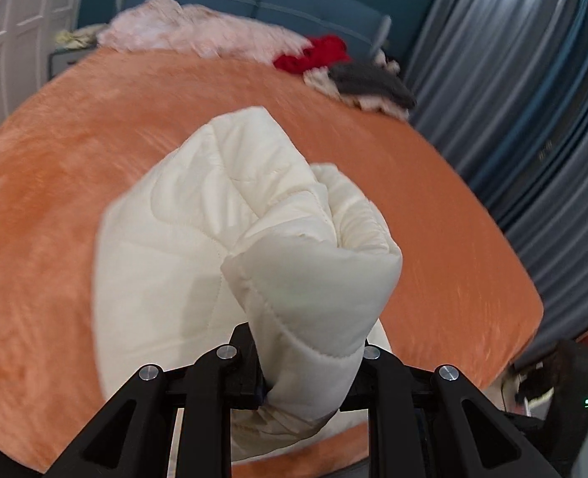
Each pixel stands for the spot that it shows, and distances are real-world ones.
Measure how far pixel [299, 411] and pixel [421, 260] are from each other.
Straight line: 18.6 in.
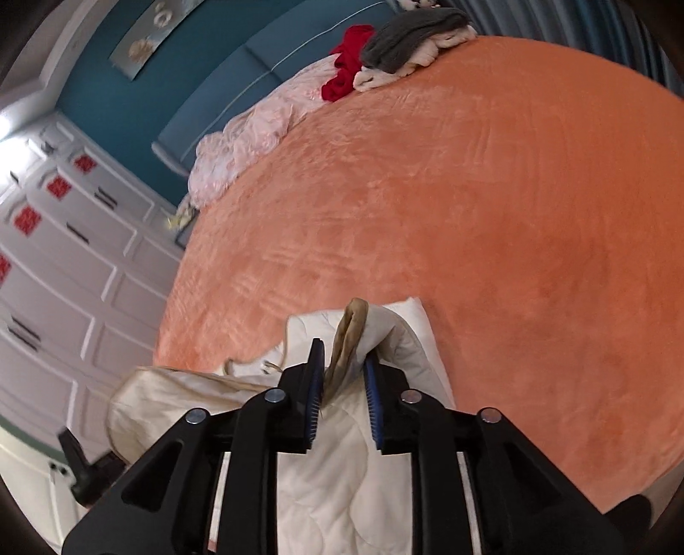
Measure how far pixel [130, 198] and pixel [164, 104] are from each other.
Straight line: 31.3 in.
